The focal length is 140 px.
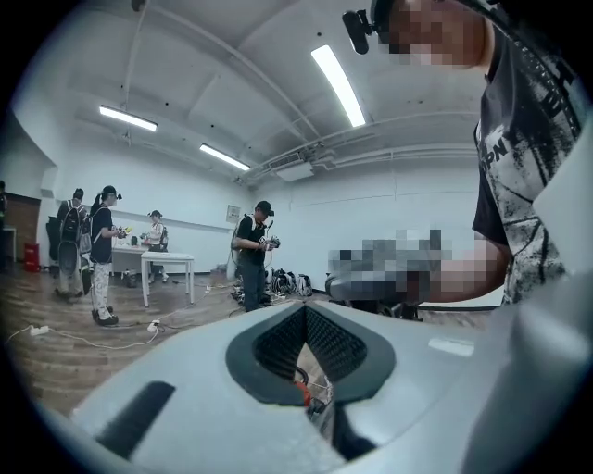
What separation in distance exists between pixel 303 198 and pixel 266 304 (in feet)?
8.823

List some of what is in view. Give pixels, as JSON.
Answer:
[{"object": "vacuum", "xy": [303, 395]}]

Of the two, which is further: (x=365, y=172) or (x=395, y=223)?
(x=365, y=172)

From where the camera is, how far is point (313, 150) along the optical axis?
287.4 cm

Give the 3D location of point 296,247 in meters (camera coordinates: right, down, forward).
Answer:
(-0.134, 0.356, 3.601)

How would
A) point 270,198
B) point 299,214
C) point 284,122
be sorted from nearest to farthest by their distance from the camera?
point 284,122 < point 299,214 < point 270,198

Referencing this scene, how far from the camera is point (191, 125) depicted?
2031 mm

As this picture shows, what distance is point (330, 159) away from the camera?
8.729 ft

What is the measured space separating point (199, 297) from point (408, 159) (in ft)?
16.064

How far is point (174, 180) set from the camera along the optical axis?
9.198 feet

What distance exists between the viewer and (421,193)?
2144 mm

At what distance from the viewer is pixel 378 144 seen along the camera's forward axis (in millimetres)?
2408

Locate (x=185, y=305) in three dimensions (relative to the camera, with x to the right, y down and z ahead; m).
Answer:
(-1.808, 1.133, 1.690)

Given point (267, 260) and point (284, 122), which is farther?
point (267, 260)

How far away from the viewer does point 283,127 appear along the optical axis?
253.6 centimetres

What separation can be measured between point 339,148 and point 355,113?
144.0 cm

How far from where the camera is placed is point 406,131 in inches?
80.95

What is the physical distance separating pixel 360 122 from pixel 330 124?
1.058m
